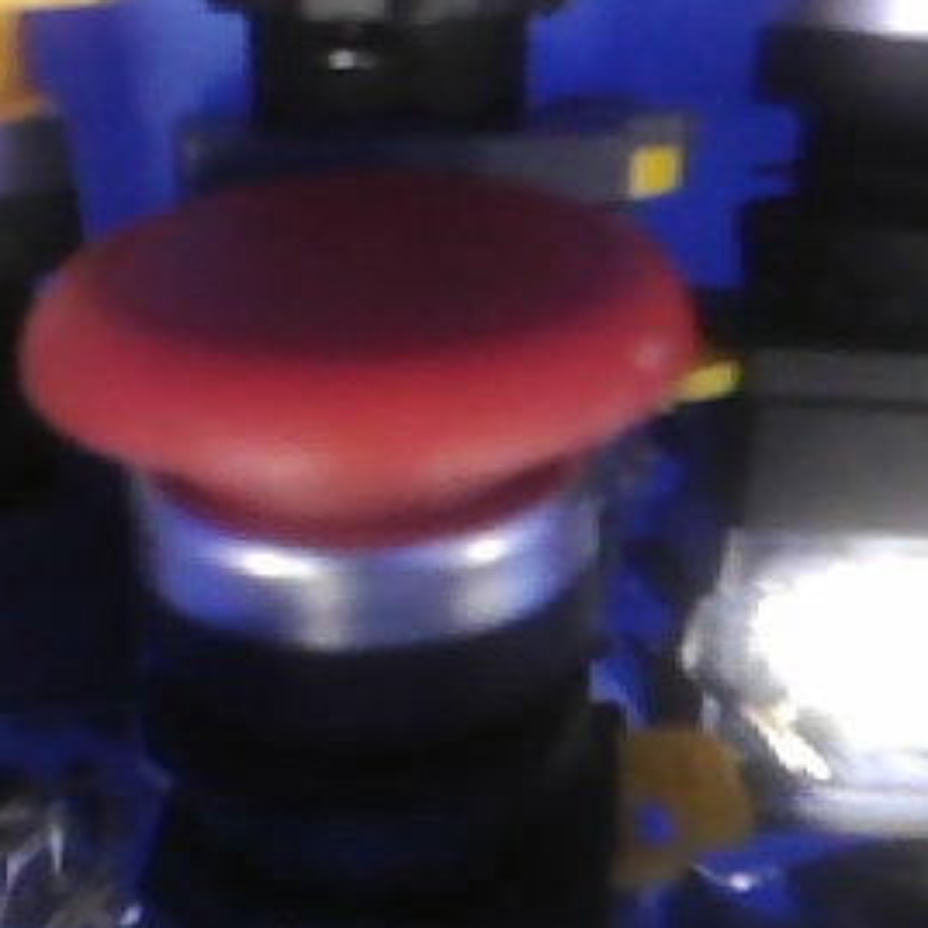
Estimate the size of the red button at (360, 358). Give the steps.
Physical size ≈ 3.5 cm
Endpoints: (25, 358), (690, 358)
Size in the image = 690 - 25 = 665 px
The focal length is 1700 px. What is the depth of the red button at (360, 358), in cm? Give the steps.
Depth = focal length × physical size / size in the image = 1700 × 3.5 / 665 = 8.9 cm
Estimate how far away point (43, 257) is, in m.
0.113
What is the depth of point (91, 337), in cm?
8.9
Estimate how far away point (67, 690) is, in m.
0.121
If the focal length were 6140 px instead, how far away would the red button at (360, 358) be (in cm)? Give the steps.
Depth = focal length × physical size / size in the image = 6140 × 3.5 / 665 = 32.3 cm
